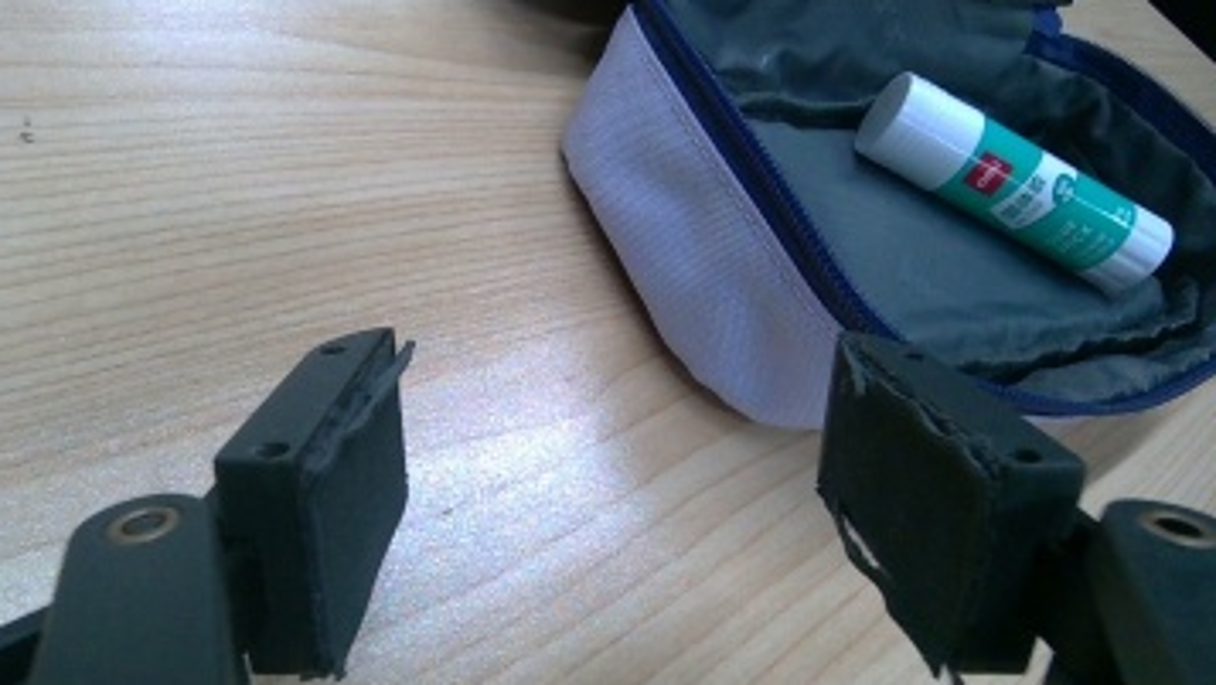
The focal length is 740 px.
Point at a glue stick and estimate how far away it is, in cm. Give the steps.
Location: (1020, 178)
Endpoints: (872, 105), (1156, 266)
Span in pixels = √((1156 - 872)² + (266 - 105)²) = 326 px
True span ≈ 10.1 cm
Depth = focal length × true span / span in pixels = 740 × 10.1 / 326 = 22.9 cm
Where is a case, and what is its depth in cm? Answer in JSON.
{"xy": [699, 274], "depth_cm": 14.7}
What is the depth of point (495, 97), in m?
0.189
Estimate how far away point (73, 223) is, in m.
0.130
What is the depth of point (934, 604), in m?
0.081
